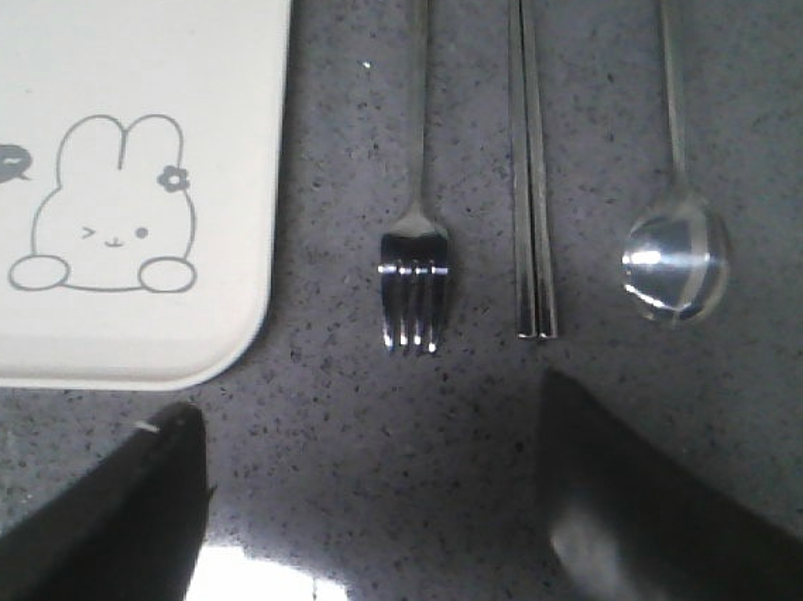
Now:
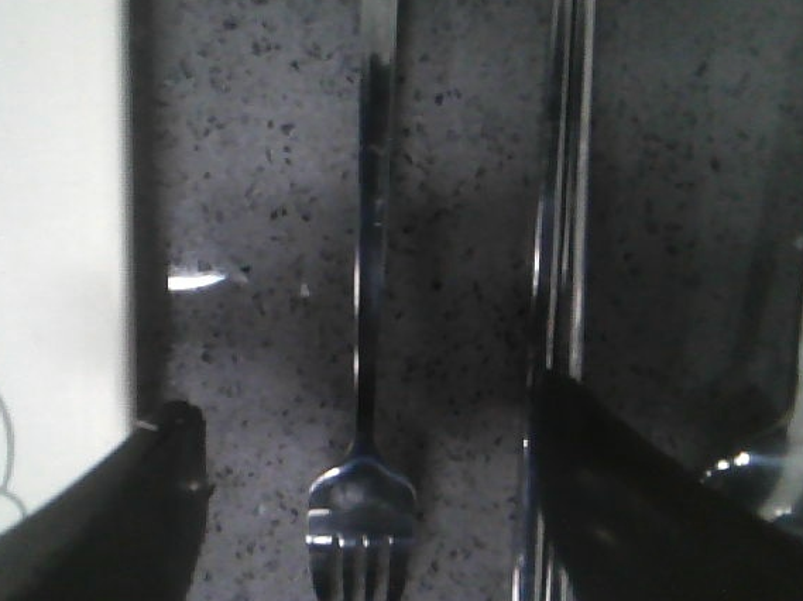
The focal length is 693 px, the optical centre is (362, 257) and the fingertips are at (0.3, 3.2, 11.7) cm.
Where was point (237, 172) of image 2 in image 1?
[340, 86]
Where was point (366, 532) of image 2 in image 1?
[418, 262]
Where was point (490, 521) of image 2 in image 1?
[498, 285]
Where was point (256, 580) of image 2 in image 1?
[341, 328]
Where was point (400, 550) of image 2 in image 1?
[439, 278]
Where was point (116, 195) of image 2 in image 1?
[276, 77]
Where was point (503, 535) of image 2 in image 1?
[508, 294]
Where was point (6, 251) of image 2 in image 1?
[207, 121]
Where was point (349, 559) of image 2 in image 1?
[406, 283]
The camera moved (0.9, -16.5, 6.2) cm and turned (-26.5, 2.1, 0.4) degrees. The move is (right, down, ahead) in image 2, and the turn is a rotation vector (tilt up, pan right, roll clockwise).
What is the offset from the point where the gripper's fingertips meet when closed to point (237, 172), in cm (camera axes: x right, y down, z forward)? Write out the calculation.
Same point in image 1: (340, 86)
Lens distortion: small
With the camera's turn undone = (340, 86) rotated by (26.5, -2.1, -0.4) degrees = (302, -333)
Shift in y = -333 - 172 = -505 px
Pixels from centre = -333 - 257 = -590 px
Depth = (focal length · move down - pixels from centre · move ahead) / shift = (693 · (-16.5) - (-590) · 6.2) / (-505) = (-11434.5 - (-3658)) / (-505) = -7776.5 / (-505) = 15.4 cm
Right of the camera = (x - centre x) · depth / focal length = (237 - 362) · 15.4 / 693 = -2.8 cm
Down from the camera = (y - centre y) · depth / focal length = (172 - 257) · 15.4 / 693 = -1.9 cm
Offset = (right, down, depth) - fingertips = (-2.8, -1.9, 15.4) - (0.3, 3.2, 11.7) = (-3.1, -5.1, 3.7) cm
Would closing now pinch that exact spot? no
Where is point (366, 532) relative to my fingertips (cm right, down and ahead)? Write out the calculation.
Same point in image 1: (418, 262)
Lens distortion: small
With the camera's turn undone = (418, 262) rotated by (26.5, -2.1, -0.4) degrees = (396, -82)
Shift in y = -82 - 532 = -614 px
Pixels from centre = -82 - 257 = -339 px
Depth = (focal length · move down - pixels from centre · move ahead) / shift = (693 · (-16.5) - (-339) · 6.2) / (-614) = (-11434.5 - (-2101.8)) / (-614) = -9332.7 / (-614) = 15.2 cm
Right of the camera = (x - centre x) · depth / focal length = (366 - 362) · 15.2 / 693 = 0.1 cm
Down from the camera = (y - centre y) · depth / focal length = (532 - 257) · 15.2 / 693 = 6.0 cm
Offset = (right, down, depth) - fingertips = (0.1, 6.0, 15.2) - (0.3, 3.2, 11.7) = (-0.2, 2.8, 3.5) cm
Would closing now pinch that exact spot? no
